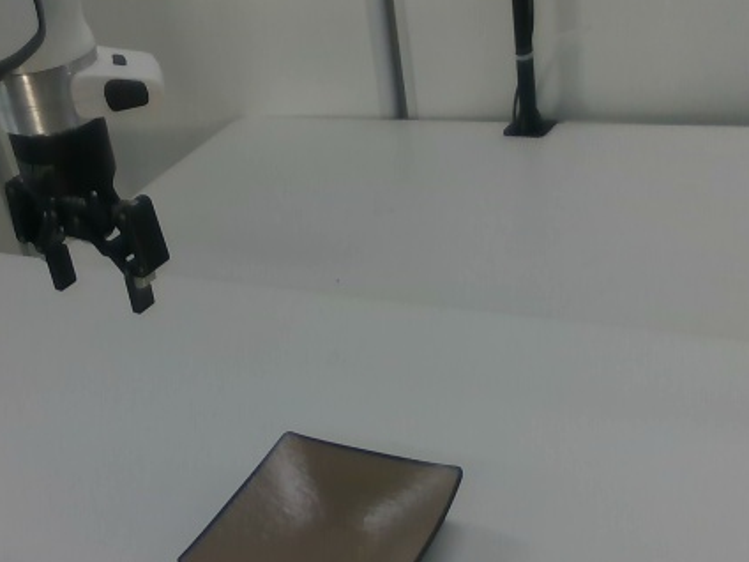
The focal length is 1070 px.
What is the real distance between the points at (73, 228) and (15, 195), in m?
0.063
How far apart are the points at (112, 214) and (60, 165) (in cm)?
5.9
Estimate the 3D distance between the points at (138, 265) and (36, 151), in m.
0.118
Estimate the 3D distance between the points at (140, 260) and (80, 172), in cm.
8.3
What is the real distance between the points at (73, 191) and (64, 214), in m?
0.050
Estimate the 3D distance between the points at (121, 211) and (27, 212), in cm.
12.3
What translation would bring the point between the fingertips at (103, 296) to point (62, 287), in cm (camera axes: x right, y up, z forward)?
-3.9, 0.9, 1.7
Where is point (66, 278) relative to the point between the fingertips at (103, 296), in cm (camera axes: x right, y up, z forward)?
-3.6, 1.6, 1.8
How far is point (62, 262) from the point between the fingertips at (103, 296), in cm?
4.9
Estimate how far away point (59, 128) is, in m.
0.793
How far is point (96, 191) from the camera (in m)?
0.839
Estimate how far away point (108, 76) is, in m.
0.791
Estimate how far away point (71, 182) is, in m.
0.825
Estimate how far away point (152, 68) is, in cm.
81.2
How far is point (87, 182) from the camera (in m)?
0.831
